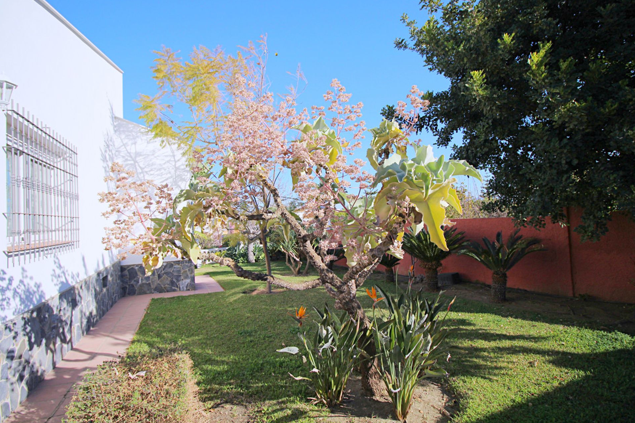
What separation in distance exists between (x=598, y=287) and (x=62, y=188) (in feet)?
27.0

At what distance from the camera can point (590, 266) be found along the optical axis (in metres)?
6.08

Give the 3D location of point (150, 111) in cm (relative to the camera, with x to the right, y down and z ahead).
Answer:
(-550, -332, 1206)

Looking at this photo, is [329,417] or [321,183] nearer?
[321,183]

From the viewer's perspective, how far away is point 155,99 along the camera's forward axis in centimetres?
1224

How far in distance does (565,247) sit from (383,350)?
17.5 feet

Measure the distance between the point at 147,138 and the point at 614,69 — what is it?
1137 cm

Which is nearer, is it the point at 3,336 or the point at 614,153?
the point at 3,336

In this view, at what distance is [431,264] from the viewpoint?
25.6 ft

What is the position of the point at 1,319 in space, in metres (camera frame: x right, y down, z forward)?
(-2.74, 0.93, 3.17)

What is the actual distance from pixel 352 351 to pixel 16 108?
387 centimetres

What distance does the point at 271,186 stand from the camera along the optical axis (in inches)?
102

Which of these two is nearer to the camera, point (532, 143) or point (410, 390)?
point (410, 390)

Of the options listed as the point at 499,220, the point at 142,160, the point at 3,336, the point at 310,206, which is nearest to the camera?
the point at 310,206

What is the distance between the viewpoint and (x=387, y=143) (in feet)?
8.19

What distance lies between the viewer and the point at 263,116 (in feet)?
7.43

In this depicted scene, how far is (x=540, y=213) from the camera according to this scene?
440 cm

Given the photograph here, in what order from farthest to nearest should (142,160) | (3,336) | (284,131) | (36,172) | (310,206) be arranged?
(142,160) > (36,172) > (3,336) > (284,131) > (310,206)

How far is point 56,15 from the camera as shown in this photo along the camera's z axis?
505cm

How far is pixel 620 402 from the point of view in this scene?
9.44 ft

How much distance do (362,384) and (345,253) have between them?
1.27 meters

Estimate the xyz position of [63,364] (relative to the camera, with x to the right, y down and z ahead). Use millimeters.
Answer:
(-3035, 1826, 4366)

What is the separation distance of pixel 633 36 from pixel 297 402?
533cm
